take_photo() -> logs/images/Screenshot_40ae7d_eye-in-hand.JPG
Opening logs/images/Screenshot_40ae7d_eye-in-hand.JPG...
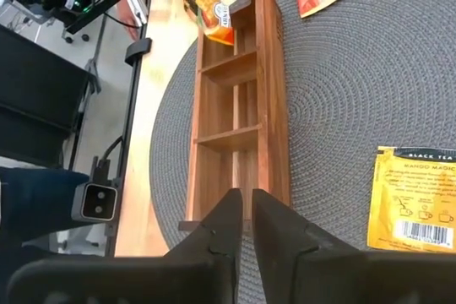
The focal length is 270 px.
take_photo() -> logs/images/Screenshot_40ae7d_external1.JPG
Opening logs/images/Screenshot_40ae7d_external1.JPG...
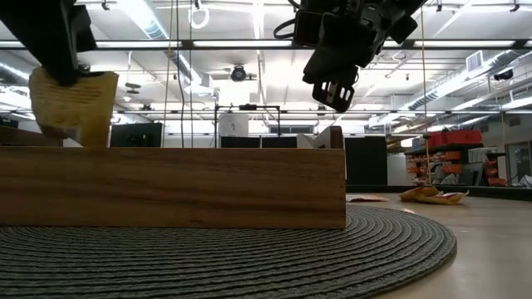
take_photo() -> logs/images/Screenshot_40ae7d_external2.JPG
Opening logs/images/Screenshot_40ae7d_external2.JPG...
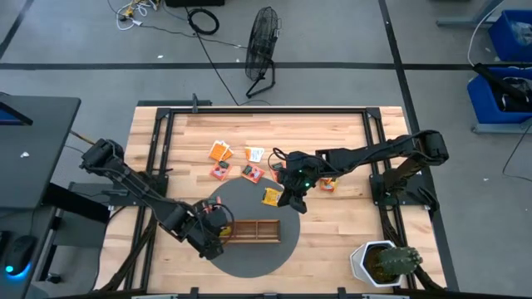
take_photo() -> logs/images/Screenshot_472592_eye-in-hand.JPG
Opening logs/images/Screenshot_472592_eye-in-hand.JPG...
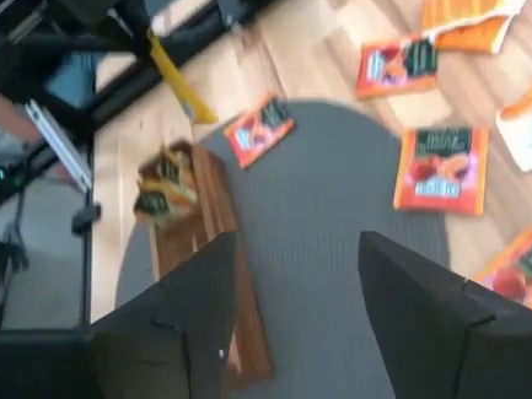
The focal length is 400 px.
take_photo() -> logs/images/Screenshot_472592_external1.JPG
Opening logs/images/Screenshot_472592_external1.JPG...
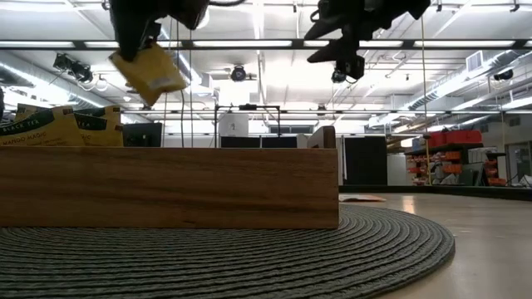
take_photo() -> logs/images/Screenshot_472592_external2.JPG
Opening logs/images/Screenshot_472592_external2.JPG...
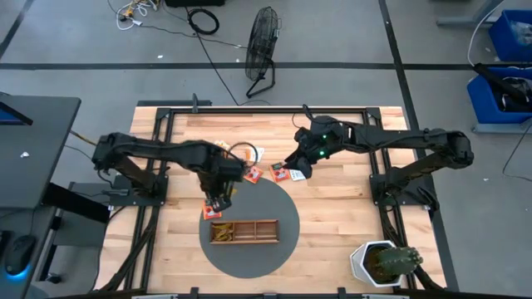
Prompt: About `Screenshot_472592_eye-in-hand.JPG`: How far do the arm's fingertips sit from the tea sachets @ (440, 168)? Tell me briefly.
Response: 25.1cm away.

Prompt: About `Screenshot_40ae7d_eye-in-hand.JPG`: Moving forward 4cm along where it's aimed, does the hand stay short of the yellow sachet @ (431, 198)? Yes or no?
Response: Yes

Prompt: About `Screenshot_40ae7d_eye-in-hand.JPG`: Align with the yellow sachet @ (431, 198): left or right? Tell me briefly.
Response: Looks like right.

